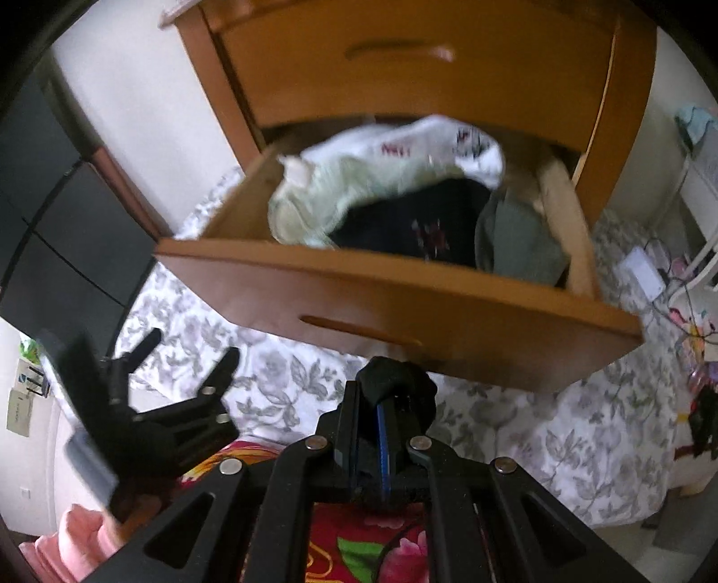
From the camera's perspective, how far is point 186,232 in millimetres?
627

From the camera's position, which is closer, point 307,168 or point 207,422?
point 207,422

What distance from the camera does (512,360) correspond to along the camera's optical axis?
0.179 meters

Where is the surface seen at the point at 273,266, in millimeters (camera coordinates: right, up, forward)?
(-54, 29, 157)

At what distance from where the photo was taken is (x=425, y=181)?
193 millimetres

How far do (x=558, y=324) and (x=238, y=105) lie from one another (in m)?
0.371

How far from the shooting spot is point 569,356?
0.480ft

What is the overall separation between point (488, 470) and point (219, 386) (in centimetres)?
17.4

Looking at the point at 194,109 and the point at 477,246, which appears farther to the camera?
the point at 194,109

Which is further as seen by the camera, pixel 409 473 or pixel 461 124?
pixel 461 124

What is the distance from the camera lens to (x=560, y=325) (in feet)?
0.398

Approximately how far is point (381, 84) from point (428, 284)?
0.216 metres

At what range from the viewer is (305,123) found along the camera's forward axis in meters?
0.327

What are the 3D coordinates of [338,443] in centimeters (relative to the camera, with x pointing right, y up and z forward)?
(-0.8, -3.9, 7.8)

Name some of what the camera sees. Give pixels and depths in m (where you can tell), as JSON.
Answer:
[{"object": "black sock", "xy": [397, 380]}, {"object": "drawer", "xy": [359, 296], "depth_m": 0.161}]

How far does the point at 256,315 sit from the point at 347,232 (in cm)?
13.0

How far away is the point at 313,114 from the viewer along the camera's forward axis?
0.793 feet

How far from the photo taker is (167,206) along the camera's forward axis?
112.0 centimetres
